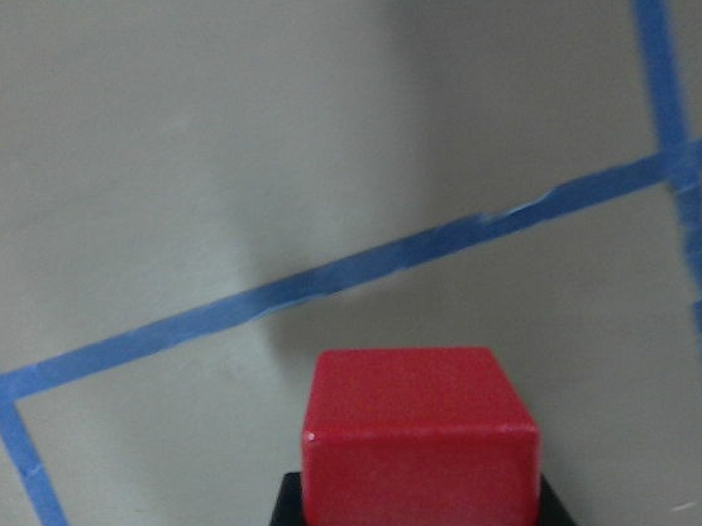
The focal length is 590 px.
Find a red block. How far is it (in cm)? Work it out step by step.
Pixel: (421, 438)
Edge pixels: (302, 470), (538, 470)
Size in pixels = 538 - 302 = 236 px
Actual size ~ 5.2 cm
Distance from the camera = focal length * actual size / size in pixels = 590 * 5.2 / 236 = 13.0 cm
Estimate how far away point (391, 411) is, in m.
0.14
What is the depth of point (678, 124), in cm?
18.4
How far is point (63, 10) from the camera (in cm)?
17.8
